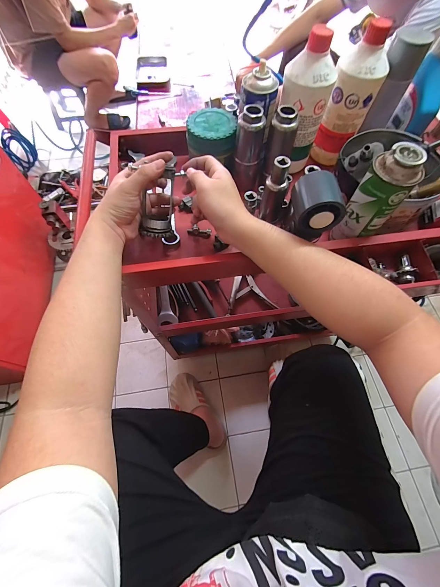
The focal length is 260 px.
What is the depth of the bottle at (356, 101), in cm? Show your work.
Endpoints: (387, 19), (316, 162)
Physical size ~ 29.9 cm
Size in the image = sqrt((387 - 316)**2 + (162 - 19)**2) = 160 px
Depth = focal length * physical size / size in the image = 260 * 29.9 / 160 = 48.6 cm
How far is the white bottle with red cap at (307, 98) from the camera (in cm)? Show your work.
Endpoints: (323, 24), (290, 173)
Physical size ~ 28.3 cm
Size in the image = sqrt((323 - 290)**2 + (173 - 24)**2) = 153 px
Depth = focal length * physical size / size in the image = 260 * 28.3 / 153 = 48.1 cm
